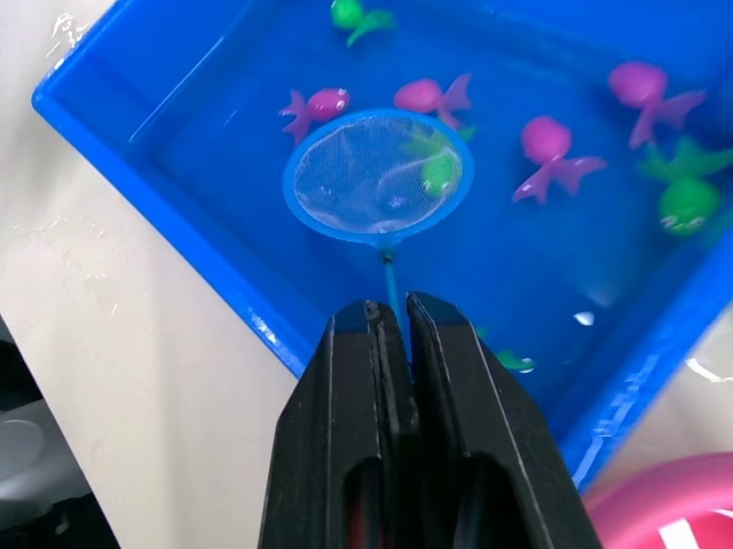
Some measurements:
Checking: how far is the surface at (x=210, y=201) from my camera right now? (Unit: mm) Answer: Estimated at 260mm.
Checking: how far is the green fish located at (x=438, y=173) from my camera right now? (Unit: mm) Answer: Estimated at 174mm.
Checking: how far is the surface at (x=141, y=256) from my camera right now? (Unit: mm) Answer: Estimated at 277mm.
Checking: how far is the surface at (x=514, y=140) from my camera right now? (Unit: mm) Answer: Estimated at 201mm.
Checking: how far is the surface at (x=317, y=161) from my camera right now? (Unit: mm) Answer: Estimated at 185mm.
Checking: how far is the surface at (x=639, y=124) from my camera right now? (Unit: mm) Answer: Estimated at 182mm.
